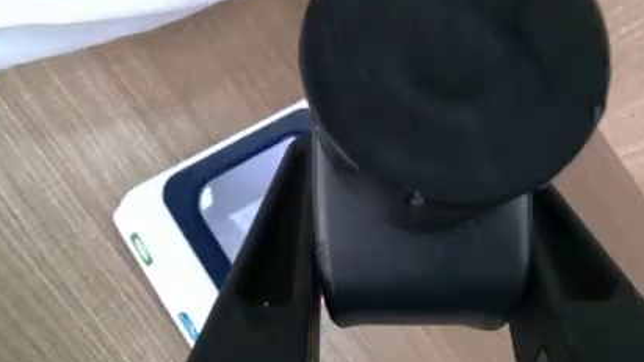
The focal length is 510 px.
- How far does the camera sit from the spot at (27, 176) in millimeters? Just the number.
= 274
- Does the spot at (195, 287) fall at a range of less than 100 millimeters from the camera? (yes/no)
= No.
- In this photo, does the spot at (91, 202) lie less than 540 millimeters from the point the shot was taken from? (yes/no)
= Yes.
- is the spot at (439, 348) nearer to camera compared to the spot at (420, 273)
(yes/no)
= No.
